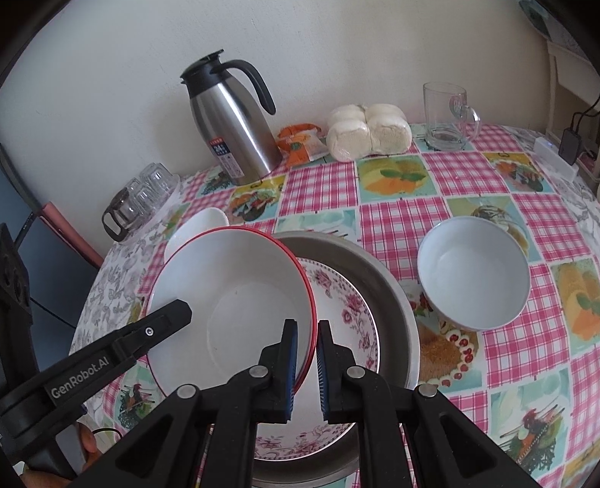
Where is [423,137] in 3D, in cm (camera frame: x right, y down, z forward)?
(24.4, -21.8, 38.6)

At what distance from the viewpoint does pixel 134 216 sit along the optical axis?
55.2 cm

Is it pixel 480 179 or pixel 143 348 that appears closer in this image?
pixel 143 348

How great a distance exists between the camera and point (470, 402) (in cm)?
12.8

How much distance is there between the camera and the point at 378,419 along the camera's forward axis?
49 millimetres

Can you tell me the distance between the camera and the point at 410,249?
0.819ft

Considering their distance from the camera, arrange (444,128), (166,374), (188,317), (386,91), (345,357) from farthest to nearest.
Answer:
(386,91) > (444,128) > (188,317) > (166,374) > (345,357)

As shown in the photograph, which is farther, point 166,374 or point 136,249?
point 136,249

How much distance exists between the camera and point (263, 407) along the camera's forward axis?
0.198 feet

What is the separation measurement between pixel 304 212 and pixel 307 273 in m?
0.150

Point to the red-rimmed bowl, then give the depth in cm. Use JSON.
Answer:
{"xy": [230, 301], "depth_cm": 16.6}

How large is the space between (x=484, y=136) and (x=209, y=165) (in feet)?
2.308

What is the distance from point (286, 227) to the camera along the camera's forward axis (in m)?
0.339

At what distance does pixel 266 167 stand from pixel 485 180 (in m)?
0.397

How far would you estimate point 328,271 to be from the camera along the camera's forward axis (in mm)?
199

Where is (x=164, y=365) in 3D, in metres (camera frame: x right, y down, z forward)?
(-0.088, 0.075, 0.117)

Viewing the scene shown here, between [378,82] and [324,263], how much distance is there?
0.447 metres

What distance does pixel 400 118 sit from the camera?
326 millimetres
